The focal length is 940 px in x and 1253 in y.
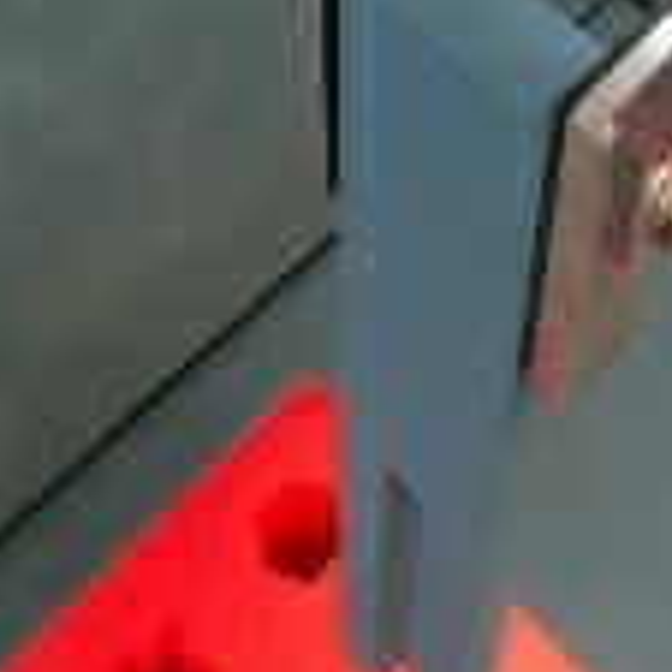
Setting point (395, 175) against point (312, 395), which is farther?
point (312, 395)

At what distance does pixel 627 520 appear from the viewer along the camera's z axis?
1.402 feet

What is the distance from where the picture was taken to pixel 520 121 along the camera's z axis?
0.115m

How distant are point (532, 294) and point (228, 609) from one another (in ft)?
0.805

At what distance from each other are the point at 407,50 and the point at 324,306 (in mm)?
365

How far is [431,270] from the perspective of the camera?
142 mm

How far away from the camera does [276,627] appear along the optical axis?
1.137 ft

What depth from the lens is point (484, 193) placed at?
126 millimetres

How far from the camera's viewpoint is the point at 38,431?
16.81 inches

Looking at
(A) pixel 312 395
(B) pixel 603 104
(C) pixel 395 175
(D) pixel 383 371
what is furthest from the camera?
(A) pixel 312 395

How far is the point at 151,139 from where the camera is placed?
45.3 centimetres

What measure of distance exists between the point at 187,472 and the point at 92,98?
135 mm

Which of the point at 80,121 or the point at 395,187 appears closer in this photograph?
the point at 395,187

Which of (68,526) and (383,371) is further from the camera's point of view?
(68,526)

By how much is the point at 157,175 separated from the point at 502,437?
336 millimetres

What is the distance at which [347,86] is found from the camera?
0.142m

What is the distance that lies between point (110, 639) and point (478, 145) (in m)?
0.264

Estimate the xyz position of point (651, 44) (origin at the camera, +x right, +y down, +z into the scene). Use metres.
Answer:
(0.039, -0.027, 0.114)

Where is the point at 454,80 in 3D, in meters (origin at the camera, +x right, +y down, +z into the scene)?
(0.016, -0.025, 0.122)

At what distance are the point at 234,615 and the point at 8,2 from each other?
0.722ft

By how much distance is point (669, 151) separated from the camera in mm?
103

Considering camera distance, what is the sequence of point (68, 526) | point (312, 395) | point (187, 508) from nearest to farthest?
point (187, 508) < point (312, 395) < point (68, 526)

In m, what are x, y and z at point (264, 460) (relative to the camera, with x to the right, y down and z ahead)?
(-0.029, 0.038, 0.382)
